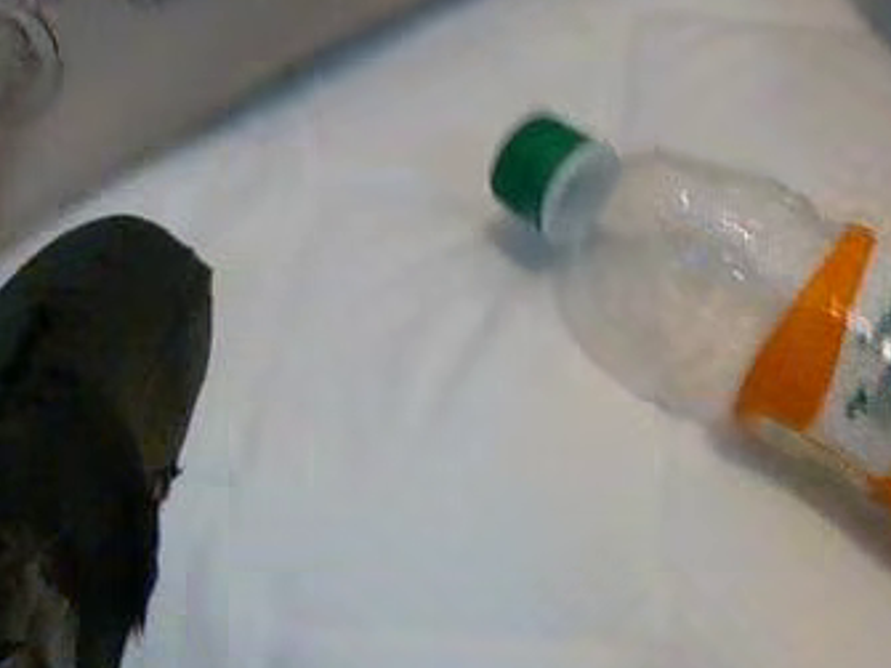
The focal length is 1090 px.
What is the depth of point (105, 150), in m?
0.312
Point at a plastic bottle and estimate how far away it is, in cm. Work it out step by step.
Location: (724, 283)
Endpoints: (684, 417), (785, 187)
Size in the image = sqrt((785 - 684)**2 + (417 - 187)**2) = 251 px
Physical size ~ 6.8 cm
Depth = focal length * physical size / size in the image = 1090 * 6.8 / 251 = 29.5 cm
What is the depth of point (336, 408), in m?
0.292
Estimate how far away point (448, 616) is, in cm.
26.4
